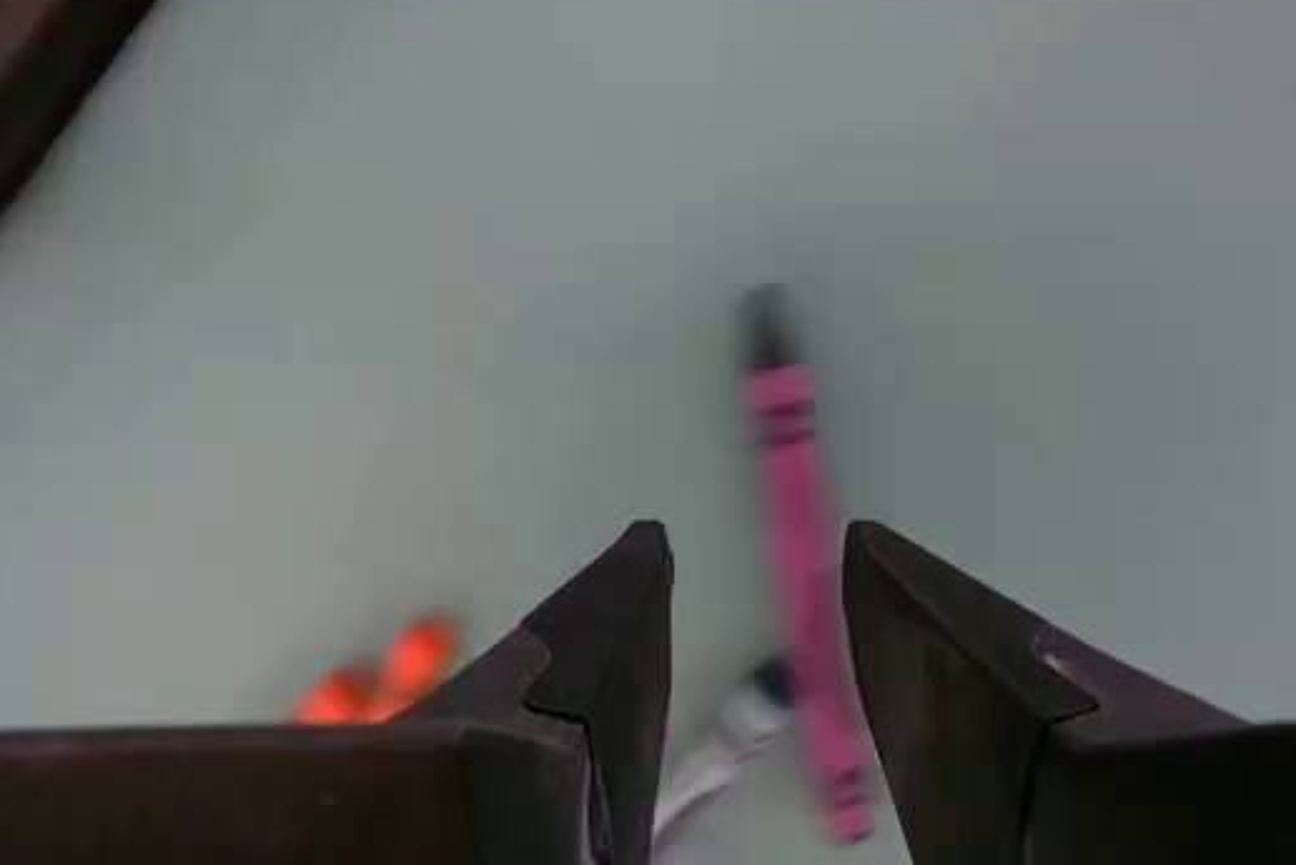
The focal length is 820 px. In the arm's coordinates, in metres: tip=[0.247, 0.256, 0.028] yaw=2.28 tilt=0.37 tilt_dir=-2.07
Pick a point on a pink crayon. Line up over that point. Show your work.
Pink crayon: at (790, 590)
Going straight down, the gripper lands at: (766, 528)
Offset right in the image ≈ 0.004 m
Offset up in the image ≈ -0.011 m
Image right, in the arm's axes = (cos(yaw), sin(yaw)) = (cos(2.28), sin(2.28)) = (-0.651, 0.759)
Image up, in the arm's axes = (-sin(yaw), cos(yaw)) = (-0.759, -0.651)
Move = offset right · image right + offset up · image up = 0.004 · (-0.651, 0.759) + (-0.011) · (-0.759, -0.651) = (0.006, 0.010) m
New position = tip + move = (0.247, 0.256) + (0.006, 0.010) = (0.253, 0.266) m
Length of the move = √(0.006² + 0.010²) = 0.012 m
Lined up before the move (within 0.02 m)? 0.012 < 0.02, so yes
